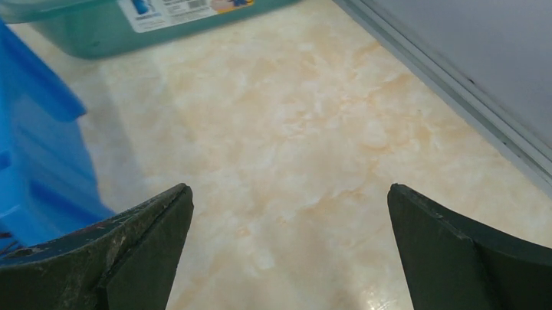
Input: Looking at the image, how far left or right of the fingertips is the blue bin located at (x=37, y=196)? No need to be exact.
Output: Left by 14 centimetres.
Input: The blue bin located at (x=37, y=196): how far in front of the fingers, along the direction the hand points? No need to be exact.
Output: 1 centimetre.
